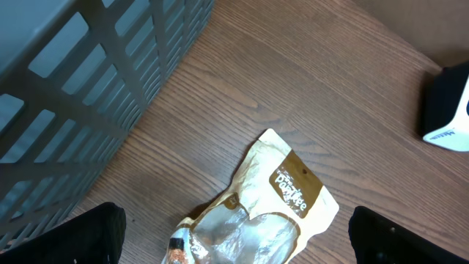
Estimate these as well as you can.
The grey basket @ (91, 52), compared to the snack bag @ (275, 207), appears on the left side in the image.
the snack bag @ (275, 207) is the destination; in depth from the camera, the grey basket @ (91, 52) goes farther
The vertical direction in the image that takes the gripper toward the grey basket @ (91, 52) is up.
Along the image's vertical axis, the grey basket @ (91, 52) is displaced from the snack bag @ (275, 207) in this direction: up.
